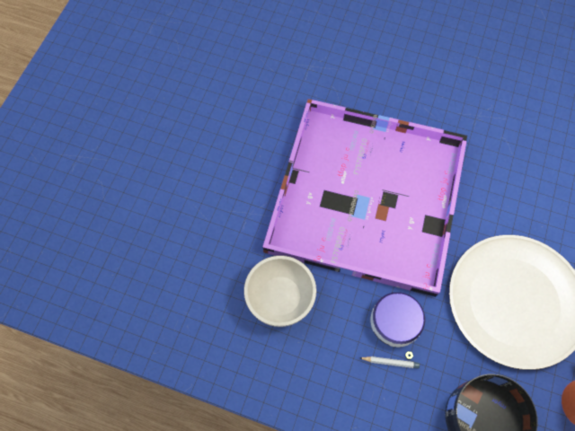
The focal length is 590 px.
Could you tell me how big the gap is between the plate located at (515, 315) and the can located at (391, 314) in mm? 50 mm.
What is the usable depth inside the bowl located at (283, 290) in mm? 37 mm.
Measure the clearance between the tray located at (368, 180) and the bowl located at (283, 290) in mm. 12 mm.
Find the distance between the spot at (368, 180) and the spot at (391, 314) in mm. 260 mm.
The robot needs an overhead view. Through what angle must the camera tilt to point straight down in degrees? 22 deg.
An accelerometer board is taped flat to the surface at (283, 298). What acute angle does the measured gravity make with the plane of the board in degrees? 90 deg.
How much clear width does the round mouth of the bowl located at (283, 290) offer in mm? 107 mm.
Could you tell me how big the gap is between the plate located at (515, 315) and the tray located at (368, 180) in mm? 17 mm.
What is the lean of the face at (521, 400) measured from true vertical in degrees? 1 deg.
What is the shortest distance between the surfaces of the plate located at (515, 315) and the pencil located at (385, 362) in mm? 87 mm.
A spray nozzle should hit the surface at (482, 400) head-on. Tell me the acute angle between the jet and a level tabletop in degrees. 90 deg.
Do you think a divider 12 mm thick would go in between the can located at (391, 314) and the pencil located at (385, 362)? Yes.
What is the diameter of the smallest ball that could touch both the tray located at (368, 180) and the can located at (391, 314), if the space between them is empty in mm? 16 mm.
